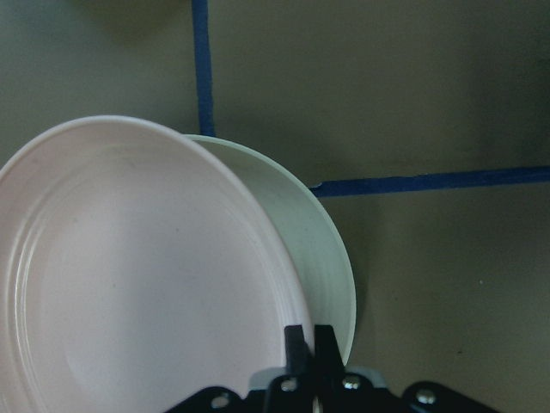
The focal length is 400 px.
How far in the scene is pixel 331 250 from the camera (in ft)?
0.777

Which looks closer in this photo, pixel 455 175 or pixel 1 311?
pixel 1 311

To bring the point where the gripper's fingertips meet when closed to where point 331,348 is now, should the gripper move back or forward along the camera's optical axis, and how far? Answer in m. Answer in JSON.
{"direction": "back", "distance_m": 0.020}

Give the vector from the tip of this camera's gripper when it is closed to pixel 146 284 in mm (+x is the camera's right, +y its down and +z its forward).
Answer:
(-70, -24, 15)

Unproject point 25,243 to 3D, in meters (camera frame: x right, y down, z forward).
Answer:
(-0.126, 0.018, 0.199)

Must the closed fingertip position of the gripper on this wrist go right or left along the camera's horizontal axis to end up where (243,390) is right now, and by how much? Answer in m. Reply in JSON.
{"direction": "left", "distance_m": 0.026}

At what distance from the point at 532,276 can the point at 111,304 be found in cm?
24.3

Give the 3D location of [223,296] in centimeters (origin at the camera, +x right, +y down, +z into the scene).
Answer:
(-2.2, 3.5, 16.0)

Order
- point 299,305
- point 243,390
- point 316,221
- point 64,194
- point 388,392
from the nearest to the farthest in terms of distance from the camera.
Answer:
point 388,392 < point 299,305 < point 243,390 < point 64,194 < point 316,221

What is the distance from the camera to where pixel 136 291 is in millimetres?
178

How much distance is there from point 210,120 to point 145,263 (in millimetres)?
111

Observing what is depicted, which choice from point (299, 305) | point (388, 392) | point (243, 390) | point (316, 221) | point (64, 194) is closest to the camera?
point (388, 392)

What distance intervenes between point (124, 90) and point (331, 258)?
16.7 cm

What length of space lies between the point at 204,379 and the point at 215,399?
6.9cm

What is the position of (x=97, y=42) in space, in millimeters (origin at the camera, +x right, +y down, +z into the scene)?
(-114, -105, 253)

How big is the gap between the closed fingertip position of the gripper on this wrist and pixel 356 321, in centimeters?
9.9

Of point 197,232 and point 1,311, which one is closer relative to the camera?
point 197,232

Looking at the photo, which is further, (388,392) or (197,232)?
(197,232)

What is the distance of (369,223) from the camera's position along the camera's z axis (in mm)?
249

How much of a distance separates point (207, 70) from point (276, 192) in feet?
0.291

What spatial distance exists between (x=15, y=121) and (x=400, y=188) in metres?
0.250

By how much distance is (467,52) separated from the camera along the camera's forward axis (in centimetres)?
24.2

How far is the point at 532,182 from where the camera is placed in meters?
0.244

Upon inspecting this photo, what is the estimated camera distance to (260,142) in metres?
0.250

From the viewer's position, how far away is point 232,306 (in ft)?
0.521

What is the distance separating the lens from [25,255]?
201 millimetres

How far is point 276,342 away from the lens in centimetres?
15.0
